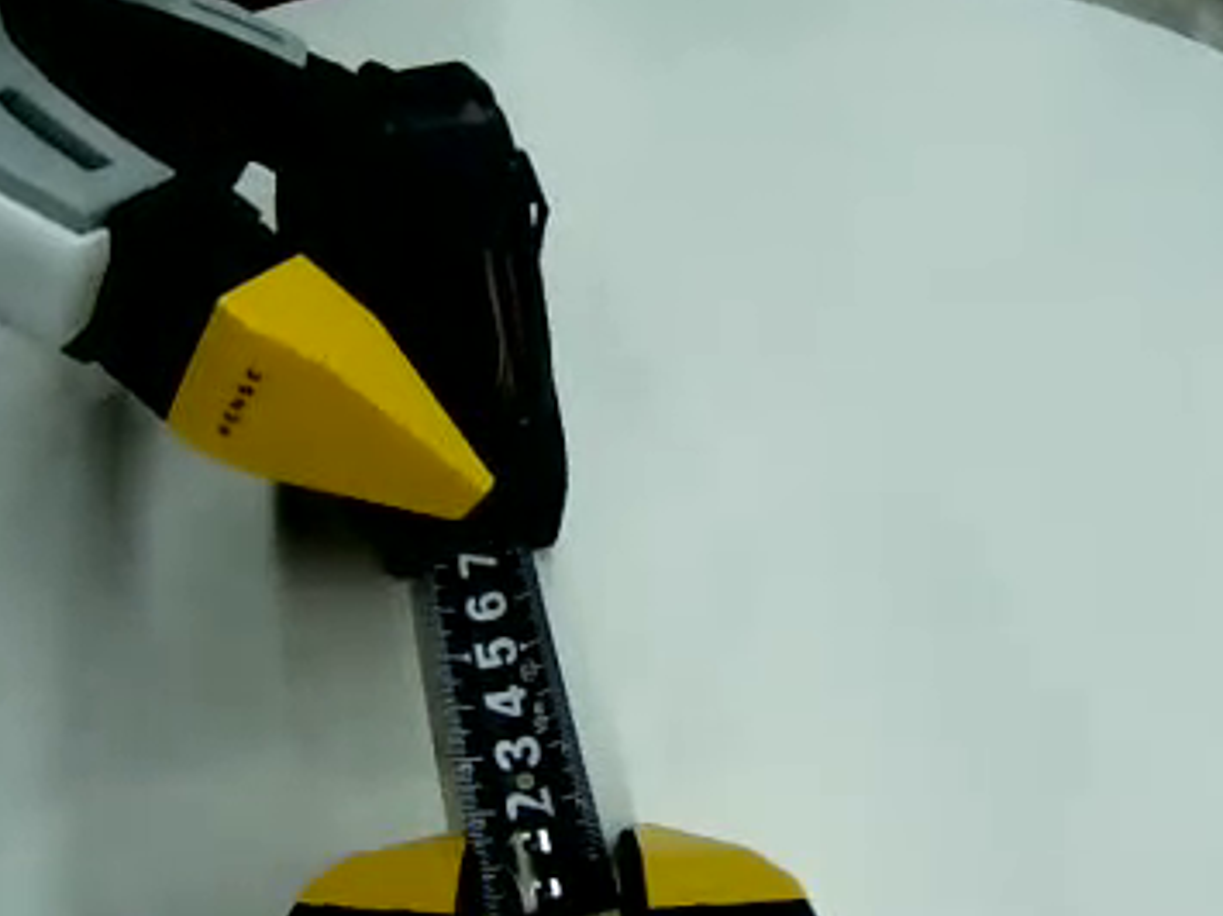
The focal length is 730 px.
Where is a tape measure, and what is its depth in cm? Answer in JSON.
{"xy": [501, 721], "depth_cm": 12.3}
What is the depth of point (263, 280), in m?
0.097
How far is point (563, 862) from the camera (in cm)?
11.0
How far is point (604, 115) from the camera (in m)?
0.263
